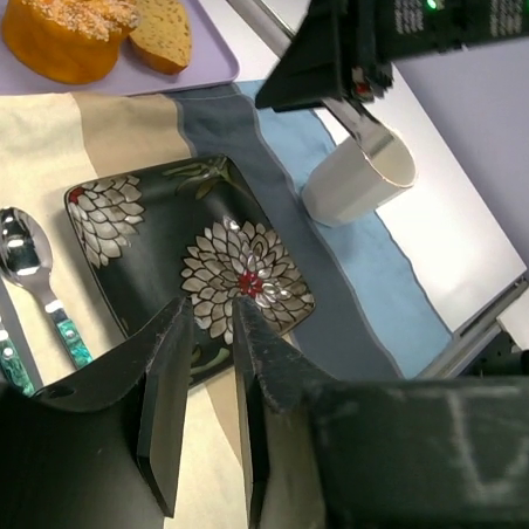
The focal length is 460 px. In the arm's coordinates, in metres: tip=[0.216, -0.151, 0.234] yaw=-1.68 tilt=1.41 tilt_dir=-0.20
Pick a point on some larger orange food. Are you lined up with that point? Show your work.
Larger orange food: pixel (69, 16)
Where the gripper would land if lowered vertically: (73, 412)
Offset right in the image ≈ -0.066 m
Offset up in the image ≈ 0.305 m
Image right, in the arm's axes = (cos(yaw), sin(yaw)) = (cos(-1.68), sin(-1.68)) = (-0.109, -0.994)
Image up, in the arm's axes = (-sin(yaw), cos(yaw)) = (0.994, -0.109)
Move = offset right × image right + offset up × image up = -0.066 × (-0.109, -0.994) + 0.305 × (0.994, -0.109) = (0.310, 0.032) m
Goal = tip + move = (0.216, -0.151) + (0.310, 0.032) = (0.526, -0.119) m
Length of the move = √(0.310² + 0.032²) = 0.312 m
Lined up (within 0.02 m)? 0.312 ≥ 0.02, so no
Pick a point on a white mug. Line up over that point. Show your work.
White mug: pixel (358, 178)
Where the gripper would land if lowered vertically: (73, 412)
Offset right in the image ≈ 0.228 m
Offset up in the image ≈ 0.230 m
Image right, in the arm's axes = (cos(yaw), sin(yaw)) = (cos(-1.68), sin(-1.68)) = (-0.109, -0.994)
Image up, in the arm's axes = (-sin(yaw), cos(yaw)) = (0.994, -0.109)
Move = offset right × image right + offset up × image up = 0.228 × (-0.109, -0.994) + 0.230 × (0.994, -0.109) = (0.204, -0.252) m
Goal = tip + move = (0.216, -0.151) + (0.204, -0.252) = (0.420, -0.403) m
Length of the move = √(0.204² + (-0.252)²) = 0.324 m
Already lined up (within 0.02 m)? 0.324 ≥ 0.02, so no
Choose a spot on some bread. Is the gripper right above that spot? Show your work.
Bread: pixel (160, 38)
Where the gripper would land if lowered vertically: (73, 412)
Offset right in the image ≈ 0.028 m
Offset up in the image ≈ 0.393 m
Image right, in the arm's axes = (cos(yaw), sin(yaw)) = (cos(-1.68), sin(-1.68)) = (-0.109, -0.994)
Image up, in the arm's axes = (-sin(yaw), cos(yaw)) = (0.994, -0.109)
Move = offset right × image right + offset up × image up = 0.028 × (-0.109, -0.994) + 0.393 × (0.994, -0.109) = (0.388, -0.071) m
Goal = tip + move = (0.216, -0.151) + (0.388, -0.071) = (0.604, -0.222) m
Length of the move = √(0.388² + (-0.071)²) = 0.394 m
Lined up (within 0.02 m)? 0.394 ≥ 0.02, so no
